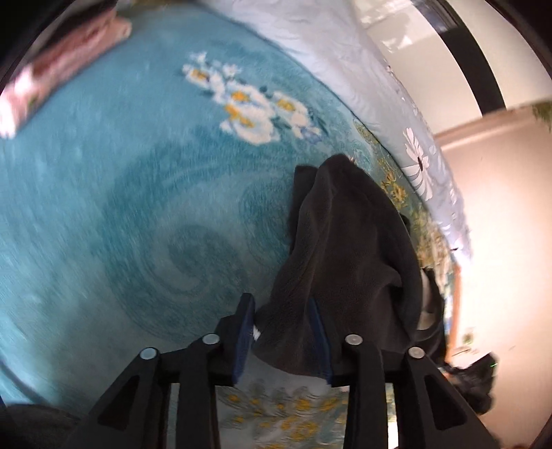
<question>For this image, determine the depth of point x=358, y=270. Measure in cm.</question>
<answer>21.0 centimetres</answer>
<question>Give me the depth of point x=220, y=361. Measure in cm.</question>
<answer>6.6 centimetres</answer>
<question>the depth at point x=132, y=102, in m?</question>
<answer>0.138 metres</answer>
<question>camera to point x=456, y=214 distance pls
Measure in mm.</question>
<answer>686 millimetres</answer>
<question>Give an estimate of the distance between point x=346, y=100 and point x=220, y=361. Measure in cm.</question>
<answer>47.0 centimetres</answer>
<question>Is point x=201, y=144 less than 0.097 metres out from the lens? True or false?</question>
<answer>False</answer>
